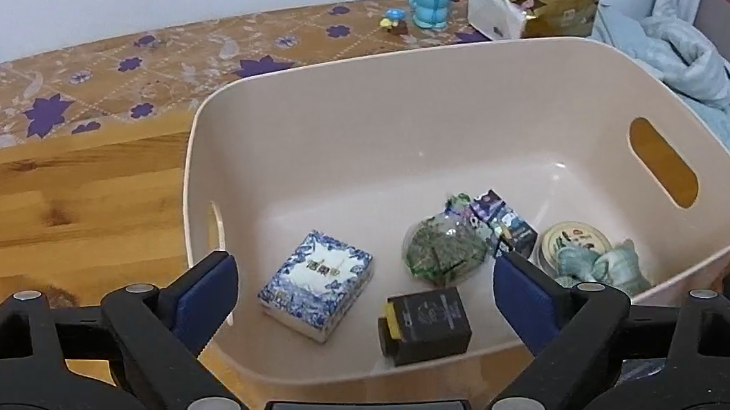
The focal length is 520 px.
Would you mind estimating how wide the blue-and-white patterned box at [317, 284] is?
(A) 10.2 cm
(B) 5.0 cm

(B) 5.0 cm

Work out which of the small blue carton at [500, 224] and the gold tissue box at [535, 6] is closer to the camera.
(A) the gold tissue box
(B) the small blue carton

(B) the small blue carton

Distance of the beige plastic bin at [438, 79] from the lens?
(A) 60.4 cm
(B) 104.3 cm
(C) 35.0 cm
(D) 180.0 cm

(C) 35.0 cm

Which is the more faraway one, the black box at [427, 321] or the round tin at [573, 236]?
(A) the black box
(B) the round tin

(B) the round tin

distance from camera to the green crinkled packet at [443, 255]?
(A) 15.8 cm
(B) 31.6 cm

(B) 31.6 cm

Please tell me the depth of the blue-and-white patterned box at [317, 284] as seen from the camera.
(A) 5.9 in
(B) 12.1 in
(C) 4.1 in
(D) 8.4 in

(B) 12.1 in

